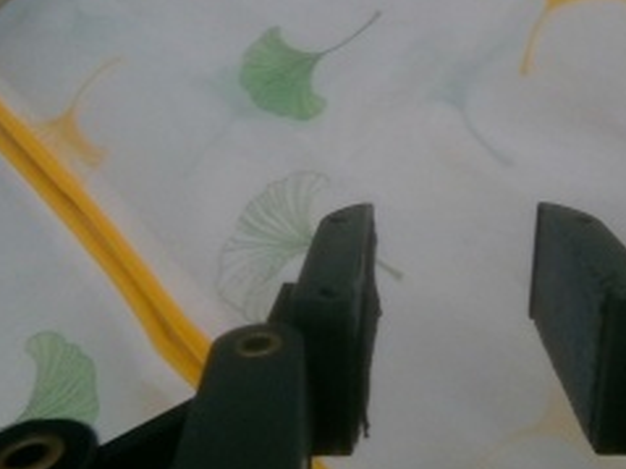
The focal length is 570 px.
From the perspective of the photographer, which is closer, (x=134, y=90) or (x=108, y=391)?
(x=108, y=391)

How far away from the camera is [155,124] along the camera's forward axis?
23.9cm

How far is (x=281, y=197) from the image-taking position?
194mm

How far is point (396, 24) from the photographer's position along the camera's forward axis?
0.21 meters

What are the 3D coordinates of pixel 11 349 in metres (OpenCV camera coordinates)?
(-0.100, 0.039, 0.212)

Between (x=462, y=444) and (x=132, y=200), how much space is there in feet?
0.48

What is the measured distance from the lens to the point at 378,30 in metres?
0.21

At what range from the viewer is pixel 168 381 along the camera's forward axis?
183 mm

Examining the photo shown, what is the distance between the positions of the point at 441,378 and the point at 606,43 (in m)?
0.12

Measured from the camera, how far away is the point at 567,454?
13.6 centimetres

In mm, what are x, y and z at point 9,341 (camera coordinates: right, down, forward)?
(-102, 36, 214)

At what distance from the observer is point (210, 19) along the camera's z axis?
24.8cm

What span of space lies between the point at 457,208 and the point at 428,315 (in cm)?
3.5

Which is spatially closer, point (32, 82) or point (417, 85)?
point (417, 85)

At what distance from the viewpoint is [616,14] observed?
17.6cm

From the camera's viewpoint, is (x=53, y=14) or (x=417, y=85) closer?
(x=417, y=85)

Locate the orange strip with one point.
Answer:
[72, 213]

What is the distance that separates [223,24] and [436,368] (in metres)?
0.17
